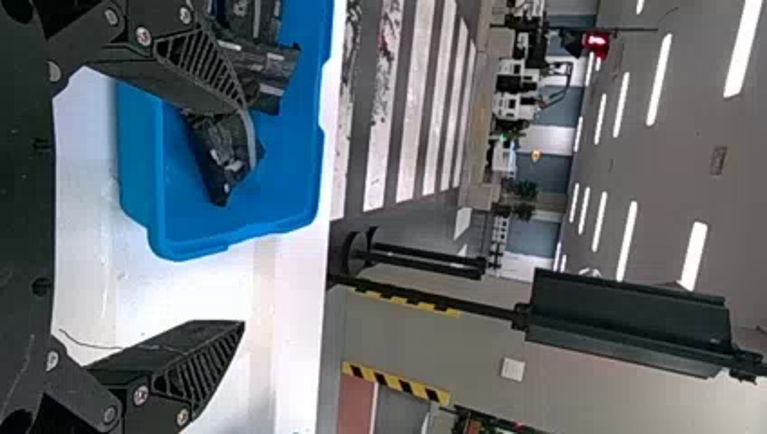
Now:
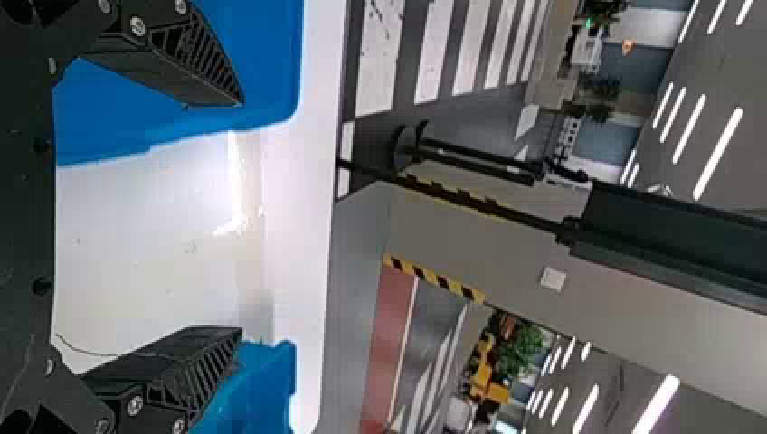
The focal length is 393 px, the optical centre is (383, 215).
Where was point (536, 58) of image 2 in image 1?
[463, 167]
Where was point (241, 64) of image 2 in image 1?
[272, 183]
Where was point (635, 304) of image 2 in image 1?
[592, 386]
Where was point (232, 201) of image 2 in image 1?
[252, 298]
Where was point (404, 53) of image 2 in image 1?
[352, 168]
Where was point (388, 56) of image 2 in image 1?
[338, 171]
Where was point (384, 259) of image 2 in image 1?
[343, 368]
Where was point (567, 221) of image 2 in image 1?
[518, 307]
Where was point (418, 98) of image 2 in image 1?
[367, 206]
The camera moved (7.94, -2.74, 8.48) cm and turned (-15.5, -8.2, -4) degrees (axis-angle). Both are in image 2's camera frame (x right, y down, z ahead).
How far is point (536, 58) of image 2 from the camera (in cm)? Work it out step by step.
Same point in image 1: (463, 167)
Lens distortion: small
Without the rotation = (463, 167) rotated by (15.5, 8.2, 4) degrees = (540, 56)
Shift in x = 540 − 536 = 4 px, too small to triangulate
Estimated depth ≈ 607.4 cm
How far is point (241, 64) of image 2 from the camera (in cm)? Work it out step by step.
Same point in image 1: (272, 183)
Lens distortion: small
Without the rotation = (272, 183) rotated by (15.5, 8.2, 4) degrees = (332, 67)
Shift in x = 332 − 241 = 91 px
Pixels from centre = 332 − 383 = -51 px
Depth = (focal length × move right − pixels from centre × move ahead) ÷ shift = (393 × 7.94 − (-51) × 8.48) ÷ 91 = (3120.42 − (-432.48)) ÷ 91 = 3552.9 ÷ 91 = 39.0 cm
